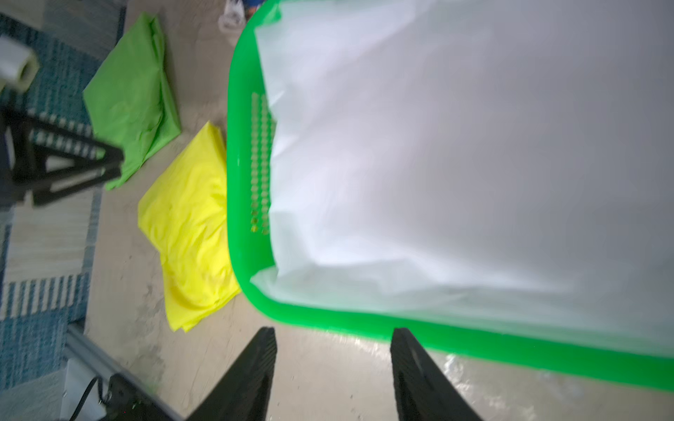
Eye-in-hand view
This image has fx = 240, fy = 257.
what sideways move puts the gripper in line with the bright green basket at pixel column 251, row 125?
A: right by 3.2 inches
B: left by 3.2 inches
B
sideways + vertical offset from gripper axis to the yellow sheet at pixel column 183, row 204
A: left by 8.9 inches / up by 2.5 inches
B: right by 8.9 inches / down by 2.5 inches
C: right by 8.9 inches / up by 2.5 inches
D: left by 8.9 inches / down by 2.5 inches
D
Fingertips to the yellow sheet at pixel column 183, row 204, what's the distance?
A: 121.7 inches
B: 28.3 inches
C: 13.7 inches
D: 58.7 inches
C
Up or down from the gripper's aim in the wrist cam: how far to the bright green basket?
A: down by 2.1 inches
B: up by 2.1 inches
B
